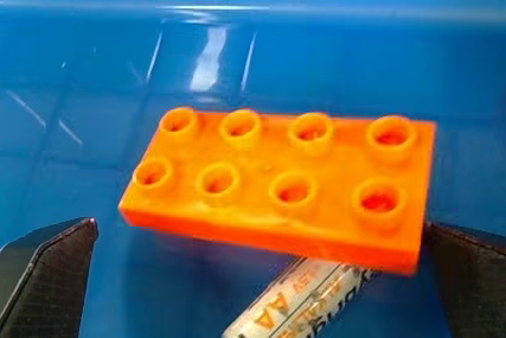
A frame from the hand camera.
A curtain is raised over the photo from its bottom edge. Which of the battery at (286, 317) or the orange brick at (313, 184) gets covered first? the battery
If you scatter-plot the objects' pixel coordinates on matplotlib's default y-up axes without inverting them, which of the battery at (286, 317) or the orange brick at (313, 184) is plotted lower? the orange brick
